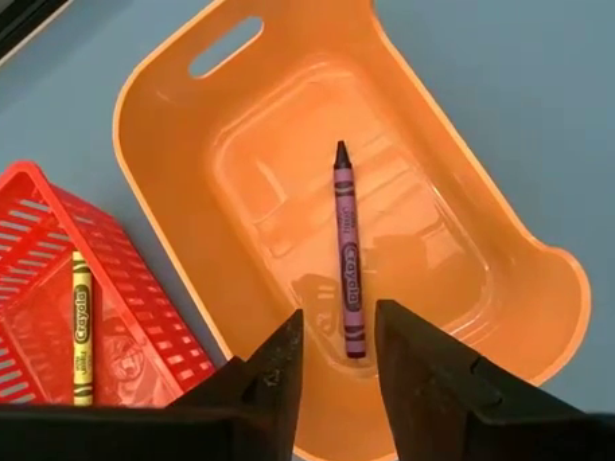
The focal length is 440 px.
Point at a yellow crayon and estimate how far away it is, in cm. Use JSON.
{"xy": [82, 394], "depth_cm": 21.6}
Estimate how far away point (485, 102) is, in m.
0.185
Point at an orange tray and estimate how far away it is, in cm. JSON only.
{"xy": [228, 133], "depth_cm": 20.4}
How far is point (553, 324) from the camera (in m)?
0.130
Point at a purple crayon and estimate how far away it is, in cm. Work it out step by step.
Pixel: (345, 182)
Endpoints: (341, 141), (356, 358)
Size in the image = sqrt((356 - 341)^2 + (358 - 141)^2) = 218 px
Real size: about 9.4 cm
Distance = focal length * real size / size in the image = 440 * 9.4 / 218 = 19.0 cm
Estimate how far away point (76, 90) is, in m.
0.233
